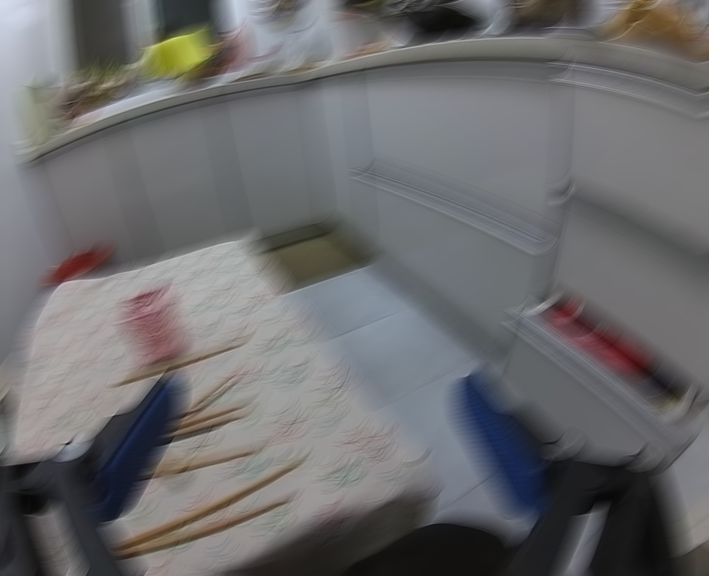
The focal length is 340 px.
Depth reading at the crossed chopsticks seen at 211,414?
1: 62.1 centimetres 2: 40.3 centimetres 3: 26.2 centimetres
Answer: 2: 40.3 centimetres
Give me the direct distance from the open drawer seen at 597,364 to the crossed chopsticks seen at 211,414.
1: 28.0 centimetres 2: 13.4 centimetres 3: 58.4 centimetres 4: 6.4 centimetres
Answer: 3: 58.4 centimetres
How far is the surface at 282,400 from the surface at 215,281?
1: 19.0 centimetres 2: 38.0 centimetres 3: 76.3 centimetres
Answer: 2: 38.0 centimetres
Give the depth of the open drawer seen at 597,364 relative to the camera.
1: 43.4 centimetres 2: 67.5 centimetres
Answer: 1: 43.4 centimetres
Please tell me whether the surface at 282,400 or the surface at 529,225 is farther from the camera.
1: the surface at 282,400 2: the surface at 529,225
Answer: 2: the surface at 529,225
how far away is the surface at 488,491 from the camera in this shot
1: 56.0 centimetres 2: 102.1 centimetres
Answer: 1: 56.0 centimetres
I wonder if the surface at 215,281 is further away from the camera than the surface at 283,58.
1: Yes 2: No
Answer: 2: No
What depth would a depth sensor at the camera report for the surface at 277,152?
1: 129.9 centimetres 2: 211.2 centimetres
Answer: 1: 129.9 centimetres
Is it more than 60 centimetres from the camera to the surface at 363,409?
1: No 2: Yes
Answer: 1: No
